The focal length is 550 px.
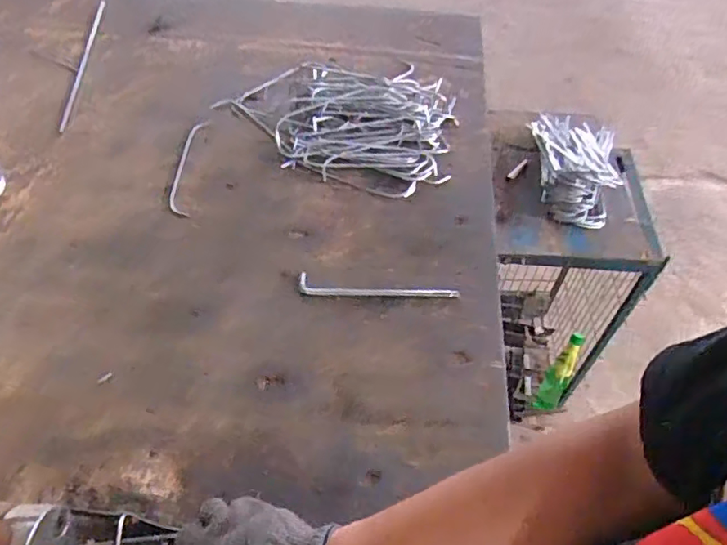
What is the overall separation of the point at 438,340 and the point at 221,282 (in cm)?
29.6

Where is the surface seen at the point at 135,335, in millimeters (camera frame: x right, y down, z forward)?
(-279, 78, 662)

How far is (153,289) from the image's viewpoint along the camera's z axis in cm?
70.9

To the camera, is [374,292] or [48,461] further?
[374,292]

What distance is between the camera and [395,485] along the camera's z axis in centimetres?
55.4

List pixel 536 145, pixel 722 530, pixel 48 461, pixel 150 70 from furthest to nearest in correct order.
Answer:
pixel 536 145
pixel 150 70
pixel 48 461
pixel 722 530

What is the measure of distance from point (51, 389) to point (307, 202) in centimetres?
41.9

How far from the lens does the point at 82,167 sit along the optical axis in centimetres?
86.1

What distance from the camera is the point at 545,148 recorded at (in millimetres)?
1124

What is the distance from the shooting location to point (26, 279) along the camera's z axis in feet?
2.275

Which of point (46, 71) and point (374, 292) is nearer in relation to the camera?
point (374, 292)

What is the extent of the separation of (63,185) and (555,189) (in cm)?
80.9

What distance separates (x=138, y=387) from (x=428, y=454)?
0.340m

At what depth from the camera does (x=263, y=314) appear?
0.700 metres

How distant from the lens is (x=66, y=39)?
1107 mm

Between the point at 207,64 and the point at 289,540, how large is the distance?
874mm

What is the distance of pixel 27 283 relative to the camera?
69.0cm

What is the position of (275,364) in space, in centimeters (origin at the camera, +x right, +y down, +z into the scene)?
(-10.7, 11.2, 64.9)

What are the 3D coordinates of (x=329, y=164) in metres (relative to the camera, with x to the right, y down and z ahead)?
(-0.051, -0.161, 0.861)

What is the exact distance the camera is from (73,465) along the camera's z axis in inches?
21.90

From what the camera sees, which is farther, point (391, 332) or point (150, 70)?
point (150, 70)

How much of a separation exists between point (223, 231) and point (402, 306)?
277 mm

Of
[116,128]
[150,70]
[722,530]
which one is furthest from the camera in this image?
[150,70]
